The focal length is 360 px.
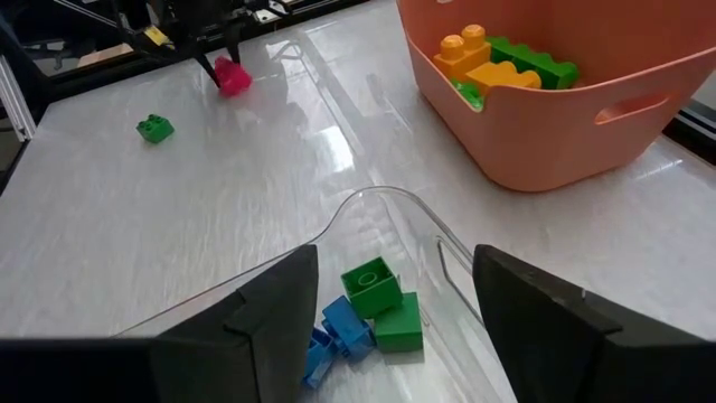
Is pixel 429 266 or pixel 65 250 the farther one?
pixel 65 250

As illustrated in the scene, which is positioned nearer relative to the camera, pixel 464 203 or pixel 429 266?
pixel 429 266

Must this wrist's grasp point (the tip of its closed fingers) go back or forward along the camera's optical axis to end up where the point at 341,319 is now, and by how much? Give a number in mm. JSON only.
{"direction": "forward", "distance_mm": 138}

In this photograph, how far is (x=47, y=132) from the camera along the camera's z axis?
0.572m

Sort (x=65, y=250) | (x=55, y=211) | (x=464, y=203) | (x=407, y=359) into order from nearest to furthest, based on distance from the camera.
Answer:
(x=407, y=359) < (x=464, y=203) < (x=65, y=250) < (x=55, y=211)

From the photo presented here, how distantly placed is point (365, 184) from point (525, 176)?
5.87 inches

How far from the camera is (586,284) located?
26.6 centimetres

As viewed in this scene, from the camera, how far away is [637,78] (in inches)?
8.90

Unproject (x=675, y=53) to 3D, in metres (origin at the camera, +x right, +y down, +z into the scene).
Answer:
(0.273, -0.128, 0.309)

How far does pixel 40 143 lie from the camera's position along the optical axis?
1.805 ft

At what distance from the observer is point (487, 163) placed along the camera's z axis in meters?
0.329

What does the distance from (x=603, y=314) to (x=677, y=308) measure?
0.258 m

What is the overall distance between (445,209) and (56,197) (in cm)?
47.4

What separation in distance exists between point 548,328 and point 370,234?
26.0 centimetres

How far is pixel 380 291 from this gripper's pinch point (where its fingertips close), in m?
0.134

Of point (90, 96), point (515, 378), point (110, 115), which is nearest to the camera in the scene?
point (515, 378)

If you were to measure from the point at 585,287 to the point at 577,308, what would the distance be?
24.1 centimetres

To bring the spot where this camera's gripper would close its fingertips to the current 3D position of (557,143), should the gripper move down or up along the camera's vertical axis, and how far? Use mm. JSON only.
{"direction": "up", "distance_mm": 62}

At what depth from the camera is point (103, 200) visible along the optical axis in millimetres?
431

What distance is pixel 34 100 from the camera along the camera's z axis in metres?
0.618

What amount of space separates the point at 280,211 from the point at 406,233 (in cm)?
13.1

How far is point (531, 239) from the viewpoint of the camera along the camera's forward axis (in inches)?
11.73

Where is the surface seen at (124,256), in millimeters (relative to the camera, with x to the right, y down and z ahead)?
(-235, 55, 364)

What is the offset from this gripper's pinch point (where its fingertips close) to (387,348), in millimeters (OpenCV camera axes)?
(10, 82, 141)

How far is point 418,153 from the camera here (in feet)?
1.270

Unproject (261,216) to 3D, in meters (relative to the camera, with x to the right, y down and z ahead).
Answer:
(-0.097, 0.014, 0.368)

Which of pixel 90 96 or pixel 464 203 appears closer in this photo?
pixel 464 203
